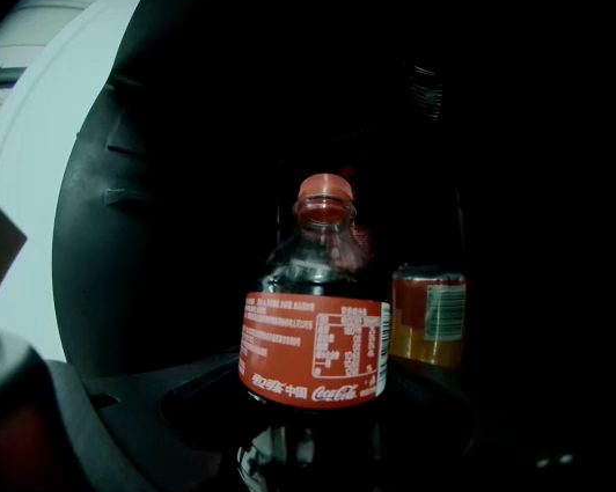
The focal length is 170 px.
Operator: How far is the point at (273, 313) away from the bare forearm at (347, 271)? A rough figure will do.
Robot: no bare forearm in this image
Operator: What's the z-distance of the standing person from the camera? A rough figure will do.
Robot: no standing person in view
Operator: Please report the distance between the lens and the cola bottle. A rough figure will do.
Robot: approx. 5 centimetres
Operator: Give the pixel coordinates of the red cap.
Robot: (323, 188)
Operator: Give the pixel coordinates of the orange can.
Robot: (430, 320)
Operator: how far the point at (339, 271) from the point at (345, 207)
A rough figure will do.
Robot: approx. 4 centimetres
